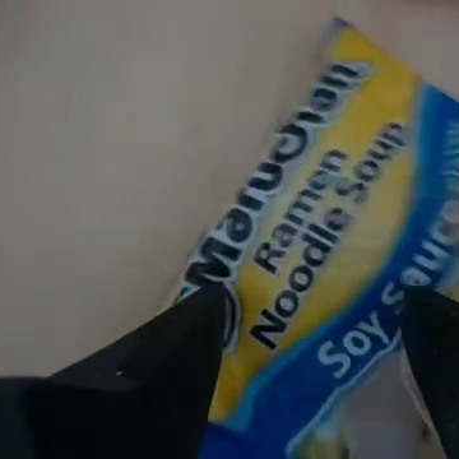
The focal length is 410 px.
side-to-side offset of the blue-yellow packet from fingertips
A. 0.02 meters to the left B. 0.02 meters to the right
B
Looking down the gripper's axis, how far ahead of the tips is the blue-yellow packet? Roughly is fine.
0.01 meters
